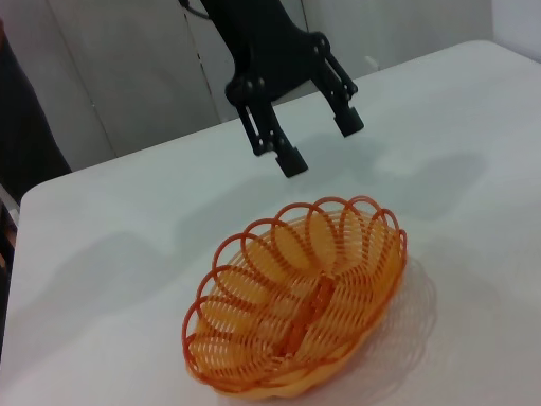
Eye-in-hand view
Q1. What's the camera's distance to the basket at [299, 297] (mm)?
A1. Maybe 451 mm.

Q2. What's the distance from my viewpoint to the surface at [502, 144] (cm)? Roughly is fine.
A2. I'd estimate 61 cm.

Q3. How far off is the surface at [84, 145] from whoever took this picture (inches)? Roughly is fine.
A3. Maybe 77 in.

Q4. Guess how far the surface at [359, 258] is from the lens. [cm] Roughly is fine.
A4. Maybe 46 cm.

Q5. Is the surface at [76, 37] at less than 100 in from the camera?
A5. Yep

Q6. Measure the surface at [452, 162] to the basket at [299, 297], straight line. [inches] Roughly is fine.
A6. Roughly 9 in in a straight line.

